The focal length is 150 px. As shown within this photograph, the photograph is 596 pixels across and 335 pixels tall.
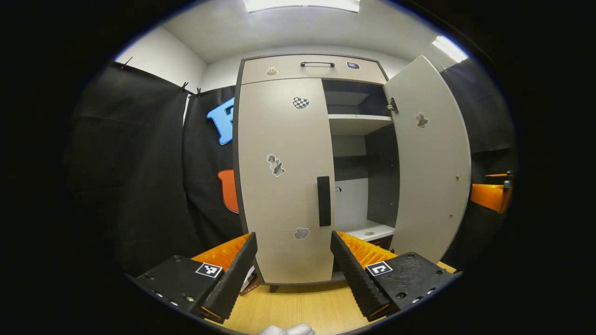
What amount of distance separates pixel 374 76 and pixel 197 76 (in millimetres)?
1660

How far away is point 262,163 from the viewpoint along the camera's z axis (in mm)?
378

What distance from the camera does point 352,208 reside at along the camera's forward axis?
677 mm

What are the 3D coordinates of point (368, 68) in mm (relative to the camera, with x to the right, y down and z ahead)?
(269, -430, 380)

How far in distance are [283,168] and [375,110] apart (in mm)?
445

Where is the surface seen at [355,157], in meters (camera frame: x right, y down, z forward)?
(0.283, -0.065, 0.670)

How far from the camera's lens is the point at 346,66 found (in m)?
0.381

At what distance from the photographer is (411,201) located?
1.117ft

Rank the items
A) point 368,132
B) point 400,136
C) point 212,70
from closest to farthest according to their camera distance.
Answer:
point 400,136
point 368,132
point 212,70

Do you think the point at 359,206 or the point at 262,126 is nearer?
the point at 262,126

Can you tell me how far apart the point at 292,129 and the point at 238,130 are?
0.489 feet

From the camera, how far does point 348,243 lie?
113mm

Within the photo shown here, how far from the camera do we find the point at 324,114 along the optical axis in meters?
0.384

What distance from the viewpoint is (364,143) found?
66.4cm

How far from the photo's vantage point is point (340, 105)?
2.123ft

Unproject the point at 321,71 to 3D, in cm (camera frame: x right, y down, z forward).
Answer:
(8.2, -36.5, 38.2)

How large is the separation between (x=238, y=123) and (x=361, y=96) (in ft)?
1.619

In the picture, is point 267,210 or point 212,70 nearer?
point 267,210

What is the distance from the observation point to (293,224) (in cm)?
38.8

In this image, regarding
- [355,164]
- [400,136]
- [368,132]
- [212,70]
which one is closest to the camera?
[400,136]

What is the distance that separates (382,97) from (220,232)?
1207 millimetres

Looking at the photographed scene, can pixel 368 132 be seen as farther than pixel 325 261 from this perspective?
Yes

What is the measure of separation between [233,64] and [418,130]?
1.763 metres
